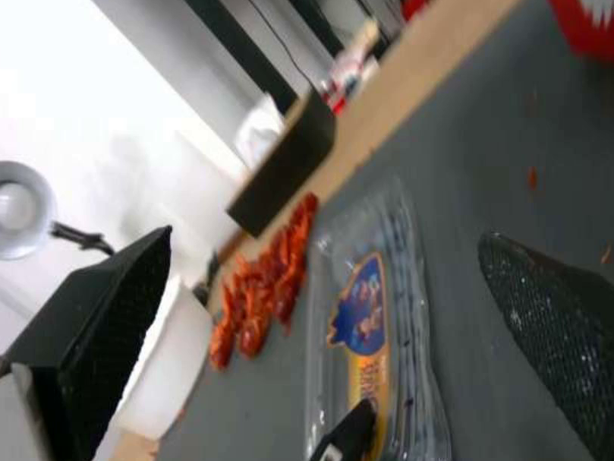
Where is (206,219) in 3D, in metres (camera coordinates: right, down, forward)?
(-0.232, -0.019, 0.843)

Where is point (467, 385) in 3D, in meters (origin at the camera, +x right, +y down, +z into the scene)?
(0.097, 0.070, 0.227)

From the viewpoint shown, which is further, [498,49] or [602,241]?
[498,49]

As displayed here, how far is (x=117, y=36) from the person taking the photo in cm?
69.4

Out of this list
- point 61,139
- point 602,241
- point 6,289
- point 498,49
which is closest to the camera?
point 602,241

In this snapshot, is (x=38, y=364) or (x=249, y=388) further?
(x=249, y=388)

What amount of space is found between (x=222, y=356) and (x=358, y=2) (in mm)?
1422

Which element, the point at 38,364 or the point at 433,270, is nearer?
the point at 38,364

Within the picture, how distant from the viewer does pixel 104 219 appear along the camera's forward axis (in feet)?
2.992

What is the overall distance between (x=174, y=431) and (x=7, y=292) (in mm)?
862

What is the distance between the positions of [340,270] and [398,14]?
204.9cm

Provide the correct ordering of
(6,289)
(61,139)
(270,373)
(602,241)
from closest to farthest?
(602,241) < (270,373) < (61,139) < (6,289)

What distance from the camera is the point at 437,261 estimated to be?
0.296 meters

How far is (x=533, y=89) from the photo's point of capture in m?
0.299

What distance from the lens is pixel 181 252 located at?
3.071ft

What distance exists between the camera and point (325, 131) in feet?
2.053

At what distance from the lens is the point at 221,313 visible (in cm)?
68.4

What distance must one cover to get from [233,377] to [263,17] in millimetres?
927

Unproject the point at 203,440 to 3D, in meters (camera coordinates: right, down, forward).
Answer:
(-0.140, 0.213, 0.493)

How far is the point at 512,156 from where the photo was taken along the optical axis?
28.4 centimetres

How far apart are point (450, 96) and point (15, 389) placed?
41.1cm

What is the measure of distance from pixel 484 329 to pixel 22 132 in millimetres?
983

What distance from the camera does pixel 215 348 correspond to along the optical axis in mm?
533
